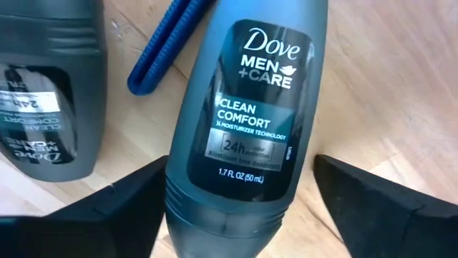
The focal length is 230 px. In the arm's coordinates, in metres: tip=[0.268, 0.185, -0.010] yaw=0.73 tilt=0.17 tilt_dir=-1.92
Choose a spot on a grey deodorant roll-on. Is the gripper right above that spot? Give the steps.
Grey deodorant roll-on: pixel (246, 122)
Where the gripper would land: (250, 167)
Gap right in the image ≈ -0.001 m
Gap up in the image ≈ 0.035 m
Image right, in the arm's axes = (cos(yaw), sin(yaw)) = (cos(0.73), sin(0.73)) = (0.745, 0.667)
Image up, in the arm's axes = (-sin(yaw), cos(yaw)) = (-0.667, 0.745)
Move = gap right × image right + gap up × image up = -0.001 × (0.745, 0.667) + 0.035 × (-0.667, 0.745) = (-0.024, 0.025) m
New position = tip + move = (0.268, 0.185) + (-0.024, 0.025) = (0.244, 0.210) m
Distance to move = √((-0.024)² + 0.025²) = 0.035 m
Lined up (within 0.02 m)? 0.035 ≥ 0.02, so no
